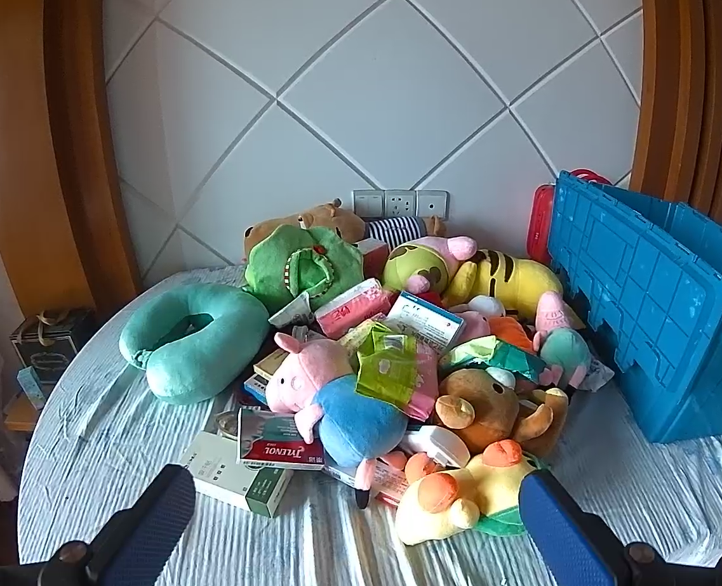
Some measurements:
**From this vantage point, how far off is the spot at pixel 480,259? (in centimetres) No need to be exact. Tell me briefly.**
About 75 cm from the camera.

**Distance, the spot at pixel 552,333 to the spot at pixel 127,231? (in centimetres) No need to be exact. Tell me briefly.**
Somewhere around 104 cm.

**Which has the larger distance to the camera, the spot at pixel 325,285 or the spot at pixel 552,333? Answer in a sentence.**
It would be the spot at pixel 325,285.

